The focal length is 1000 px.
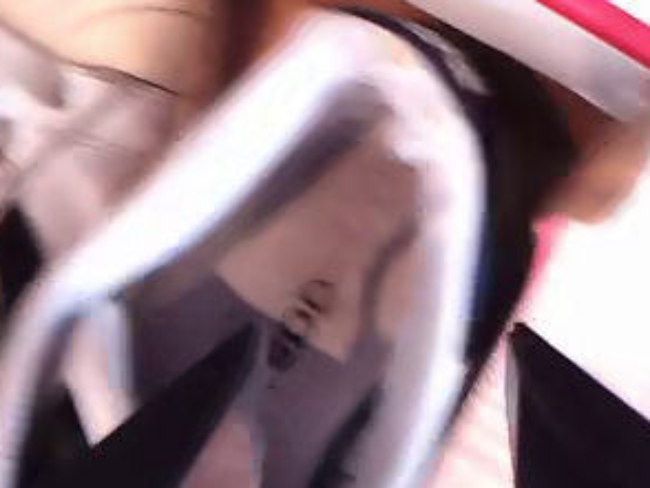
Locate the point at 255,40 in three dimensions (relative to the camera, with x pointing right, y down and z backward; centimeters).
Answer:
(-2.0, -5.9, -28.8)

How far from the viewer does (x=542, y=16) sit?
0.595ft

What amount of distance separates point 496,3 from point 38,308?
0.108 meters

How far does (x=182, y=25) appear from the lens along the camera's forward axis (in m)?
0.248

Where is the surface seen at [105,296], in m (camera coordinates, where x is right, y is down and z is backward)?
(-0.044, 0.010, -0.206)

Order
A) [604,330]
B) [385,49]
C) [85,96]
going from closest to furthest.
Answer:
[385,49], [85,96], [604,330]

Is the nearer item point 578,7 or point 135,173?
point 578,7

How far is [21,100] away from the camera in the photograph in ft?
0.758

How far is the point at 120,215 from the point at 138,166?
0.095 ft

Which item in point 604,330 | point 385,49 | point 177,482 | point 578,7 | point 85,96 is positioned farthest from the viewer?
point 604,330

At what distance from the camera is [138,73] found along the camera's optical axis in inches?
9.48

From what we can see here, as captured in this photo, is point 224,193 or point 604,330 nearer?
point 224,193

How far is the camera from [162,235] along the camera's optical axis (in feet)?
0.701

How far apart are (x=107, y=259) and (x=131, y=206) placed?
0.013 meters

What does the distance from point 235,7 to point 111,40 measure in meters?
0.055

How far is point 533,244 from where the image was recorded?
0.677ft

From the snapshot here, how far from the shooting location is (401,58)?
0.659ft

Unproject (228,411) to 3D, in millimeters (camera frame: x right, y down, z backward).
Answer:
(-10, 18, -109)

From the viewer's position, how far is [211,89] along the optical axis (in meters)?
0.263

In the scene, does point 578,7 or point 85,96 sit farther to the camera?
point 85,96

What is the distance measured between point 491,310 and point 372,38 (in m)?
0.061

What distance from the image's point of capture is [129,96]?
9.42 inches

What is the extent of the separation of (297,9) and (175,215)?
96mm
